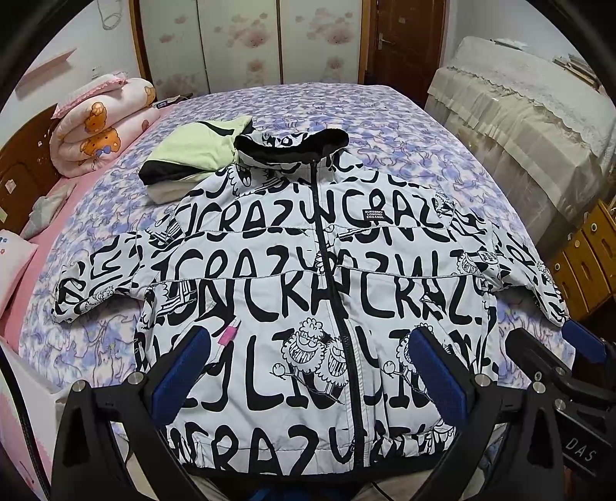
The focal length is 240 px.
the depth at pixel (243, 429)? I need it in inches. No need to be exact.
9 in.
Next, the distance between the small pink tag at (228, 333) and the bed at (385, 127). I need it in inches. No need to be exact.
32 in.
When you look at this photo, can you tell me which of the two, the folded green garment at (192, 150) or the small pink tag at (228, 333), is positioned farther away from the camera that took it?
The folded green garment.
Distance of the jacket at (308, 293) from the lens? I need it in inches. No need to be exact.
13 in.
